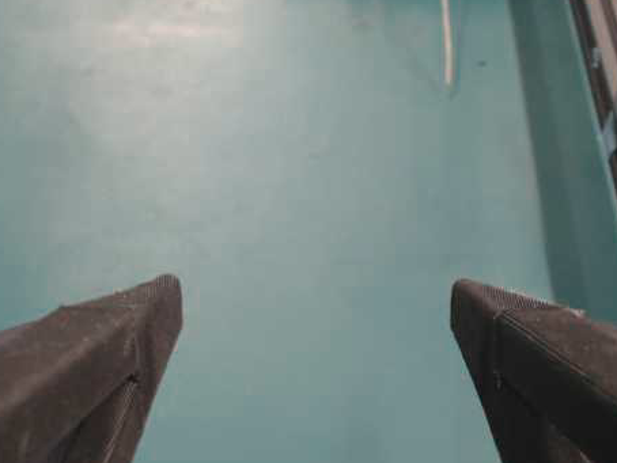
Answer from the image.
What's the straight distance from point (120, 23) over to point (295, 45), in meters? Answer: 0.101 meters.
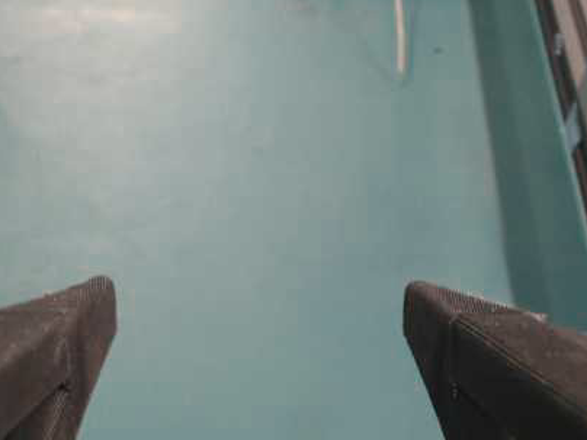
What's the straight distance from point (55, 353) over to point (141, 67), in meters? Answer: 0.338 meters.
